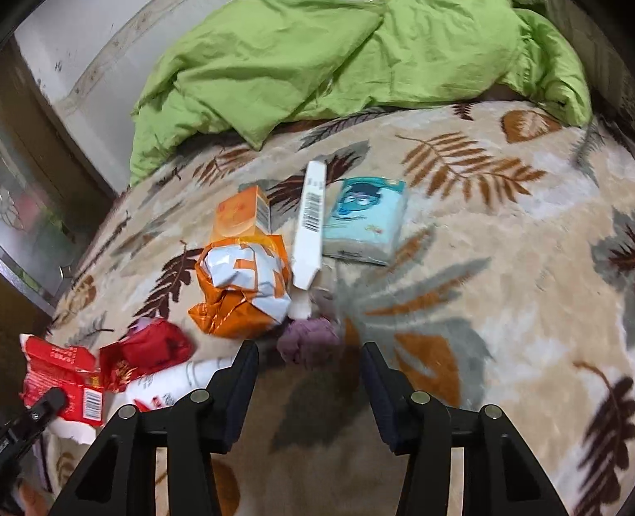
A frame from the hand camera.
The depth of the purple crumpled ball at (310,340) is one hundred thirty-three millimetres.
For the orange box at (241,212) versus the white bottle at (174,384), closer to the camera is the white bottle.
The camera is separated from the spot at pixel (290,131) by three hundred seventy-nine millimetres.
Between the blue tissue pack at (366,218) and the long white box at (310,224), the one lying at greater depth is the blue tissue pack.
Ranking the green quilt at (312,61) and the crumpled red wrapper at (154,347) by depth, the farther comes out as the green quilt.
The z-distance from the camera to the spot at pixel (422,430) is fifty-eight millimetres.
